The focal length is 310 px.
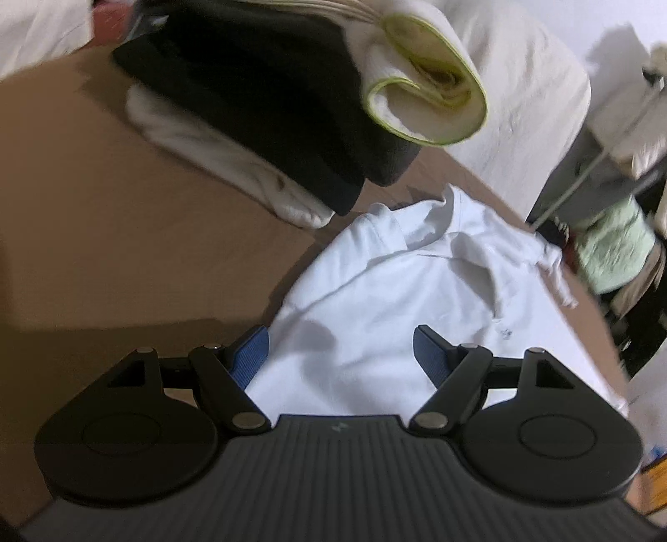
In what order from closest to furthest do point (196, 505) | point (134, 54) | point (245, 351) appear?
point (196, 505) < point (245, 351) < point (134, 54)

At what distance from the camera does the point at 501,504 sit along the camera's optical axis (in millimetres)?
37

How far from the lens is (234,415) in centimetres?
6.4

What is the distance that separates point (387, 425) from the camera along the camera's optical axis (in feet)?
0.199

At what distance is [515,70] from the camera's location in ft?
2.353

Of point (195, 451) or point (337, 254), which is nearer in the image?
point (195, 451)

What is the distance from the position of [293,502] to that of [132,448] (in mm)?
37

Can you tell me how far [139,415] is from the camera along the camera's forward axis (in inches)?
2.26

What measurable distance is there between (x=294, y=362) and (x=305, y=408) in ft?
0.093

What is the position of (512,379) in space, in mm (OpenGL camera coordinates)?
(59, -34, -89)

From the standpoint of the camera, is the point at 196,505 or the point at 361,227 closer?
the point at 196,505

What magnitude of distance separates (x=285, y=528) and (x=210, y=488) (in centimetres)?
1.6

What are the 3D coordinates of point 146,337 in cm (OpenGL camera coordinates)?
(-10.2, -3.2, -14.2)

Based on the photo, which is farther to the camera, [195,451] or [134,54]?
[134,54]

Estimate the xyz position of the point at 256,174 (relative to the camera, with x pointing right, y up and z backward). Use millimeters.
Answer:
(-67, 87, -247)

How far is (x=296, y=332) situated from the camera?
18.6 cm

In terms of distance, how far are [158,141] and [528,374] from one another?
0.294m

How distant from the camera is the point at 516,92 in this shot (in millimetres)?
753

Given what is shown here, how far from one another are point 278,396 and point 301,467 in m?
0.119

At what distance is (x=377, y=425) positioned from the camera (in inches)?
2.39

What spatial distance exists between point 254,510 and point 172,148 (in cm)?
26.6

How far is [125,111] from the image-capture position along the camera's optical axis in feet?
0.711

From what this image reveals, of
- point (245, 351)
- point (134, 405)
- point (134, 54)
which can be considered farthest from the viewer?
point (134, 54)
